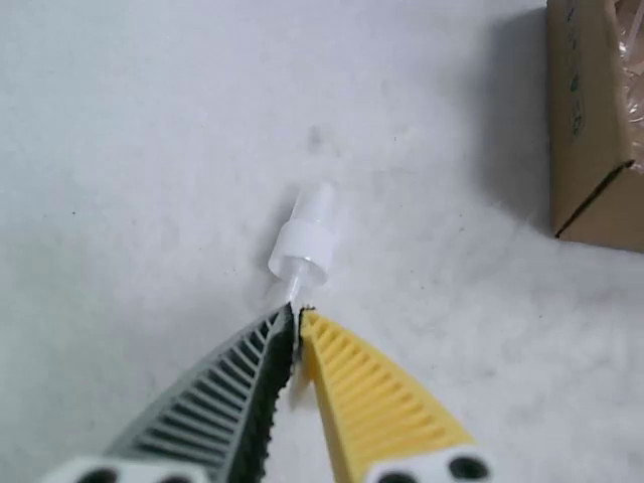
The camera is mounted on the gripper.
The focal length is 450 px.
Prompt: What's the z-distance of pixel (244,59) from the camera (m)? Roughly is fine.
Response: about 0.24 meters

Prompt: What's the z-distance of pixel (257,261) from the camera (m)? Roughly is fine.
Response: about 0.18 meters

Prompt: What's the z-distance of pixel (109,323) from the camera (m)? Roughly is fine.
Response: about 0.17 meters

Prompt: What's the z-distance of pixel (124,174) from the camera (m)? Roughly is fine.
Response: about 0.20 meters

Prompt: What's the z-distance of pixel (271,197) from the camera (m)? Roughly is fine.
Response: about 0.20 meters

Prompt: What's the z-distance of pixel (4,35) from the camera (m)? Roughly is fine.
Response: about 0.25 meters

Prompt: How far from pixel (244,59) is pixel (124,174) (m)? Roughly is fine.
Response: about 0.09 meters

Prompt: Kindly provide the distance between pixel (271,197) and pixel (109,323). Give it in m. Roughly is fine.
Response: about 0.08 meters

